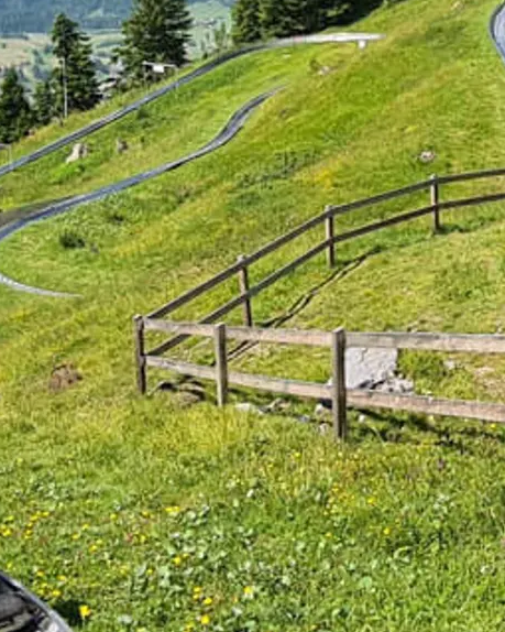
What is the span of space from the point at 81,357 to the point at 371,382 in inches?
447

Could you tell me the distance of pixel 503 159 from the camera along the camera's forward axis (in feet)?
110

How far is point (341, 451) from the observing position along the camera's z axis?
41.2 ft

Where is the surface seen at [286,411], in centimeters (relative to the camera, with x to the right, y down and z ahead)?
(55, 152, 1571)

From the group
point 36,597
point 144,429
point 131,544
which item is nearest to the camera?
point 36,597

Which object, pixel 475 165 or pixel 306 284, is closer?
pixel 306 284

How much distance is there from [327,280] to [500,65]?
86.0 ft

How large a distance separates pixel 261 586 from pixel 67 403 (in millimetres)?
11694

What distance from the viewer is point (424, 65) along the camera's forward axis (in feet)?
160

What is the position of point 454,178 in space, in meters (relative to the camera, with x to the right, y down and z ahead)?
(5.60, -3.82, 25.24)

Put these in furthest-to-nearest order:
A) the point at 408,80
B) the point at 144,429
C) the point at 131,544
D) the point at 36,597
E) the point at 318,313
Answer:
the point at 408,80 > the point at 318,313 > the point at 144,429 > the point at 131,544 > the point at 36,597

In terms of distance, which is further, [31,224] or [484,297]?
[31,224]

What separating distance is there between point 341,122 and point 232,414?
30.8 m

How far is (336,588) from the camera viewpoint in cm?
950

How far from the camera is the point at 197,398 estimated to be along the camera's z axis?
58.9ft

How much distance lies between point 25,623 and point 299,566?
283 cm

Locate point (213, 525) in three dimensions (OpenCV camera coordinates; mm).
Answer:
(-464, 2389, 11262)

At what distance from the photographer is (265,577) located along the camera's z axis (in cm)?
989

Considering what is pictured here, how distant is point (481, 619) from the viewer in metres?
8.64

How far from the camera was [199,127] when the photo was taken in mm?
61412

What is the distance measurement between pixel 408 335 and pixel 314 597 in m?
3.58

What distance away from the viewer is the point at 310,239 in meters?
27.6

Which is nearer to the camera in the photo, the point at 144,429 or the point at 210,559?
the point at 210,559
